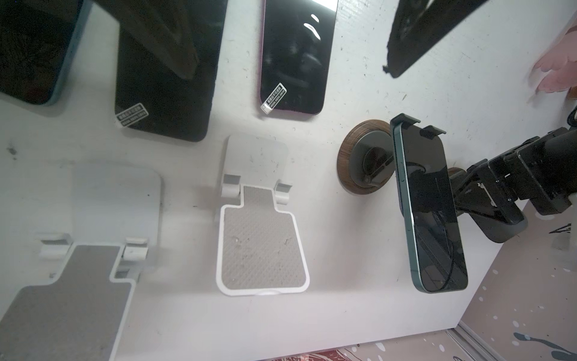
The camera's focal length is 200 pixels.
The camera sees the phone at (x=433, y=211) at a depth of 0.19 metres.
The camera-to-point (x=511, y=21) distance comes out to 0.28 metres.
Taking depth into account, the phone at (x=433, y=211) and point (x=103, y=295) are 0.28 metres apart.
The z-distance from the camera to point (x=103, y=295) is 0.14 metres.
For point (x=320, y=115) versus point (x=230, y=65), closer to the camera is point (x=230, y=65).
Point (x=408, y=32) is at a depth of 0.08 metres.
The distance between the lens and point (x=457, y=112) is 0.30 metres.
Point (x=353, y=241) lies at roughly 0.31 metres from the camera.
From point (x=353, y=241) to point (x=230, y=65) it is 0.27 metres.
